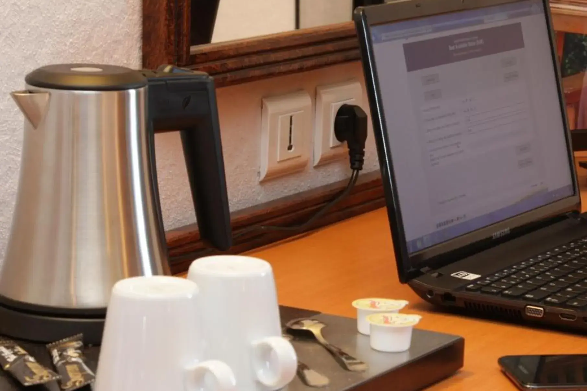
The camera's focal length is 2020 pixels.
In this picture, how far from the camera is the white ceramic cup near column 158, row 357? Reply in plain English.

Around 1.28 m.

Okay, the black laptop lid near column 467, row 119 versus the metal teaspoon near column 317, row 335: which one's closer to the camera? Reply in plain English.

The closer one is the metal teaspoon.

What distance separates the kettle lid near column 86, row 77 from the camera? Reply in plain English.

The kettle lid near column 86, row 77 sits about 1.41 m away.

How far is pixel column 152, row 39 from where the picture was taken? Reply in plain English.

It's roughly 1.62 m from the lens.

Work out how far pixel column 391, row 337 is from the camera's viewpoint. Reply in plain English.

Estimated at 1.42 m.

